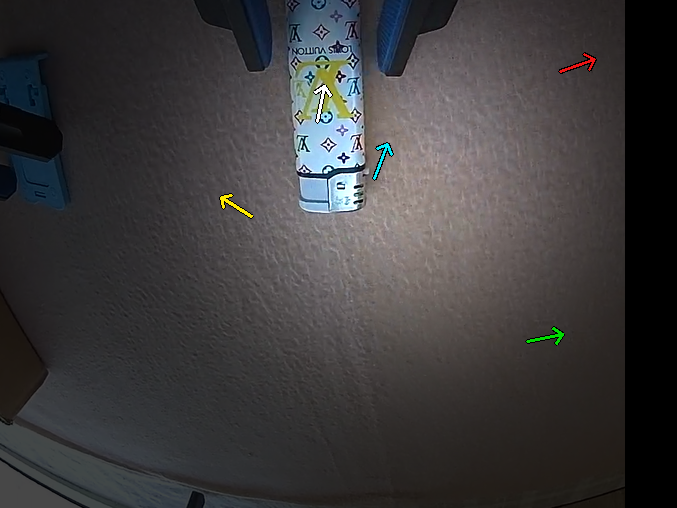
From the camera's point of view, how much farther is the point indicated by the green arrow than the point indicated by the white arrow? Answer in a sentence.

Depth difference is 4.9 cm.

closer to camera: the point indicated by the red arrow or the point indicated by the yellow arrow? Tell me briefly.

Closer: the point indicated by the red arrow

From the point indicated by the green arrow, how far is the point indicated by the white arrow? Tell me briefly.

Straight line: 15.4 cm.

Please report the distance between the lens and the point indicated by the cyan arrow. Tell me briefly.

Approximately 13.5 cm.

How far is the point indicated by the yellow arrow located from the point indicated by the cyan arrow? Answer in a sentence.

I'd say 6.8 cm.

